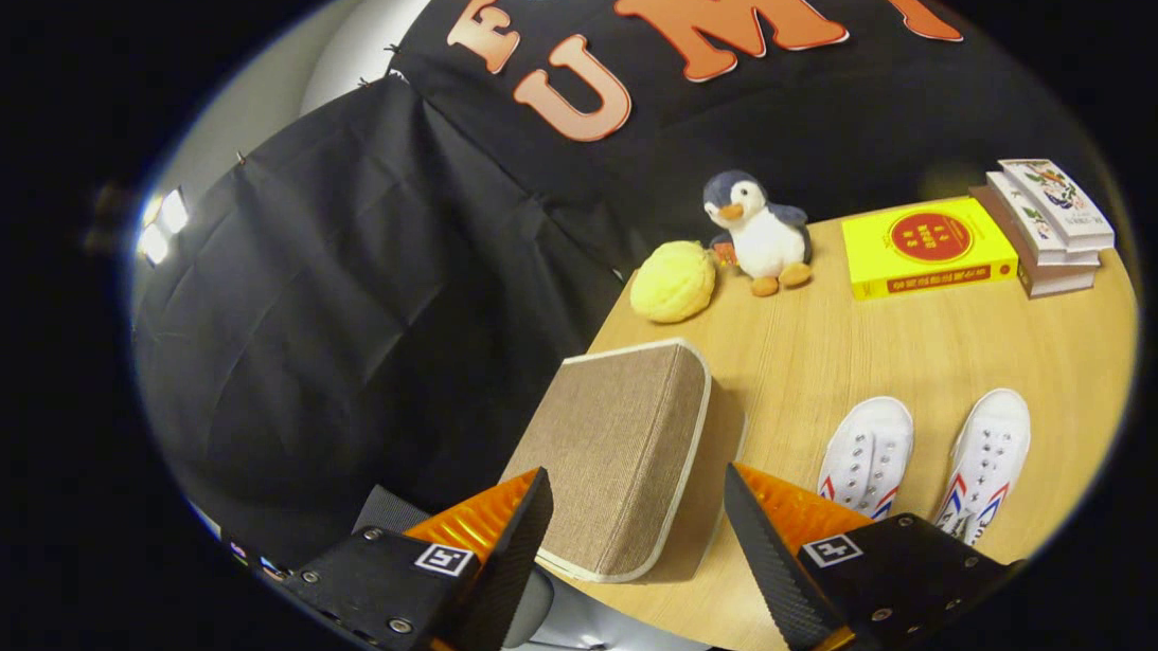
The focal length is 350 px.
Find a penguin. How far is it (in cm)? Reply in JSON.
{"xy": [759, 232], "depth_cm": 51.6}
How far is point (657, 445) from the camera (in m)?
0.27
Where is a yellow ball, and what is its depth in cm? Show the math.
Position in the image: (673, 281)
Endpoints: (630, 279), (715, 285)
Apparent span = √((715 - 630)² + (285 - 279)²) = 85 px
Physical span ≈ 15.7 cm
Depth = focal length × physical span / apparent span = 350 × 15.7 / 85 = 64.6 cm
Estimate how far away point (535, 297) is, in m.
1.14
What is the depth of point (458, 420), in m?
0.97
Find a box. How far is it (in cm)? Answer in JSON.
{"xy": [621, 454], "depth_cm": 27.5}
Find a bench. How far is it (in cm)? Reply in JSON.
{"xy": [896, 359], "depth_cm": 32.7}
